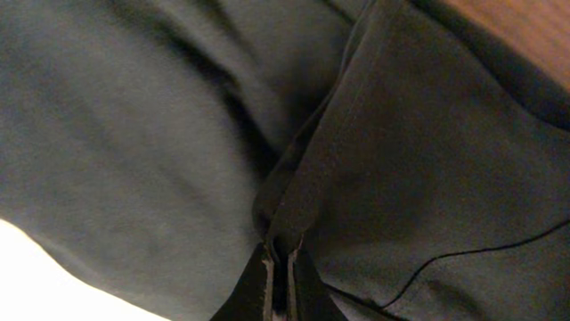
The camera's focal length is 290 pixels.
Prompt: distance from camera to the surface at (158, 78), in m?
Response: 0.12 m.

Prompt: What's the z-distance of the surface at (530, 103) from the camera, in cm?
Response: 14 cm.

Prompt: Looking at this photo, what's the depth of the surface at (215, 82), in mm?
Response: 121 mm.

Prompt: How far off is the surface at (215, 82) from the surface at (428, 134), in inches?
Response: 4 in.

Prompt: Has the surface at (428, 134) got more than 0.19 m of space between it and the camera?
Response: No.

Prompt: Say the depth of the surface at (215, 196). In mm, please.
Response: 131 mm.

